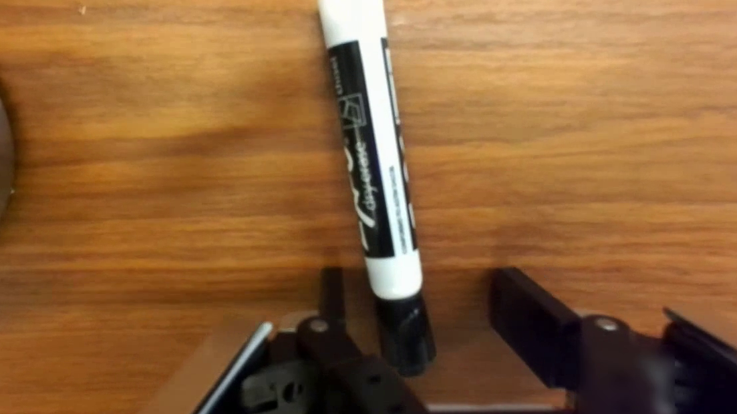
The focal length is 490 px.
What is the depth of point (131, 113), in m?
0.16
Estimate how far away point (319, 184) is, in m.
0.17
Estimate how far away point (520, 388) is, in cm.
18.0
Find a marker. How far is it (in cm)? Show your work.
Location: (376, 149)
Edge pixels: (351, 190), (408, 180)
Size in pixels = sqrt((408 - 351)**2 + (190 - 180)**2) = 58 px
Physical size ~ 1.8 cm
Depth = focal length * physical size / size in pixels = 490 * 1.8 / 58 = 15.2 cm
